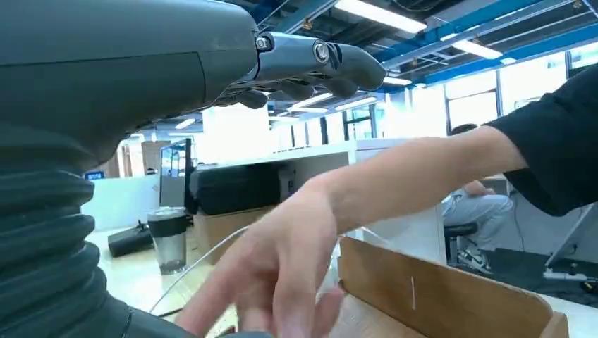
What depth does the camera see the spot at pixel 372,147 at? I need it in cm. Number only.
44.3
